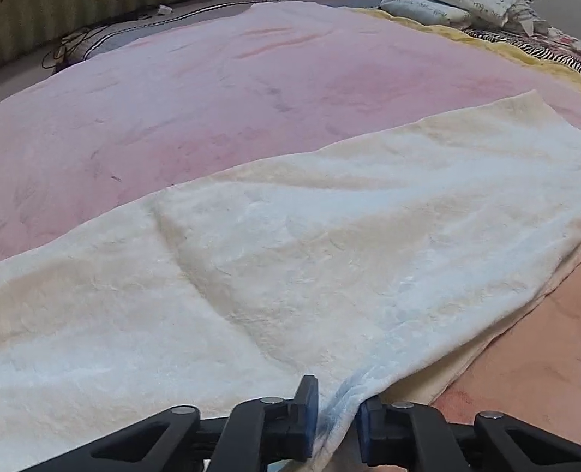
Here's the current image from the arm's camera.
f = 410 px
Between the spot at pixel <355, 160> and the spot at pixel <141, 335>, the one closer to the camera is the spot at pixel <141, 335>.
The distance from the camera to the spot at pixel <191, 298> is 0.20 m.
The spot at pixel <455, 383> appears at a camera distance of 0.17 m.
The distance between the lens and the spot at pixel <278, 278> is 0.20 m.
